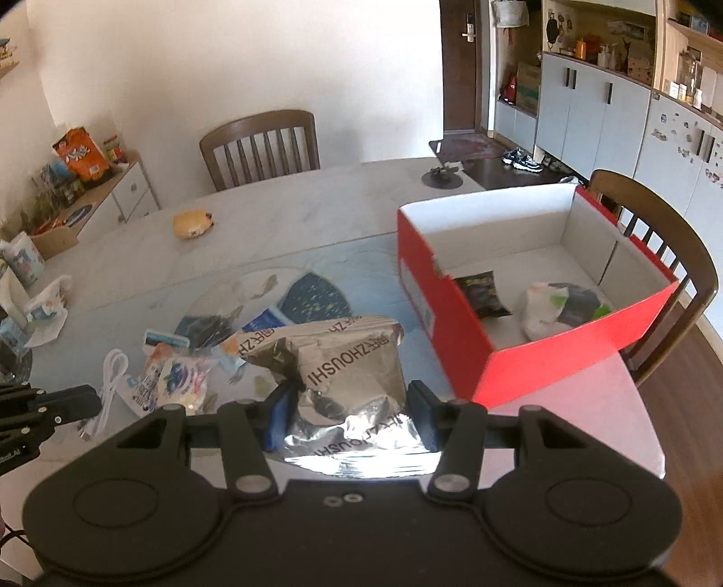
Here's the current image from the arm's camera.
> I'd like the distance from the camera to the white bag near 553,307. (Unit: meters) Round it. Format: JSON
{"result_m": 0.32}
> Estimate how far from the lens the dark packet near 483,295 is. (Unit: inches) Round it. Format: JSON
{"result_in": 14}
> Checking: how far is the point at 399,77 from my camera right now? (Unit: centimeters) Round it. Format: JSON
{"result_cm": 112}
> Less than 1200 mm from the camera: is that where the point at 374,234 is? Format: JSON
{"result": true}
